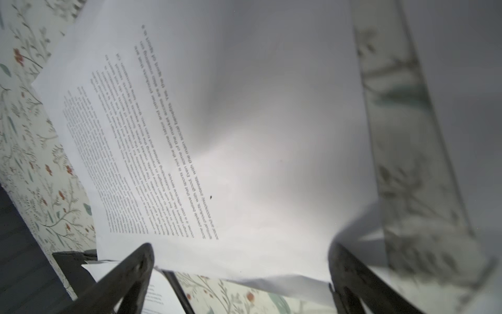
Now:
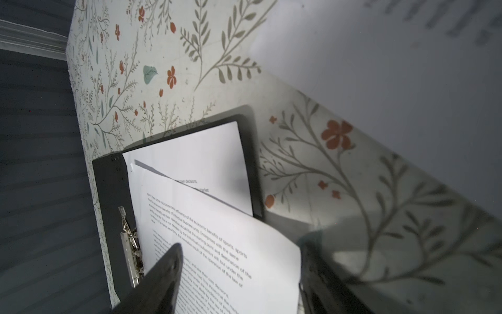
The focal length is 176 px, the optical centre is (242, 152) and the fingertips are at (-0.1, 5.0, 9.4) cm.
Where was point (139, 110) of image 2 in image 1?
[89, 229]
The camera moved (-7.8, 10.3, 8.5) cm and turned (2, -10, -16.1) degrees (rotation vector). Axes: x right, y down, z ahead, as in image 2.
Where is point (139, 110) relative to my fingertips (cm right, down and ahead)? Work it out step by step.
Match in image 1: (89, 229)
Lens distortion: small, but non-square pixels can throw off triangulation
Estimated depth ≈ 21.0 cm
Right of the camera ≈ -12.3 cm
Down from the camera ≈ -4.7 cm
From the fingertips = (right, down, depth) - fingertips = (-12.3, -4.7, 21.0) - (-0.1, 5.0, 9.4) = (-12.2, -9.7, 11.6) cm
Would closing now pinch that exact spot? no
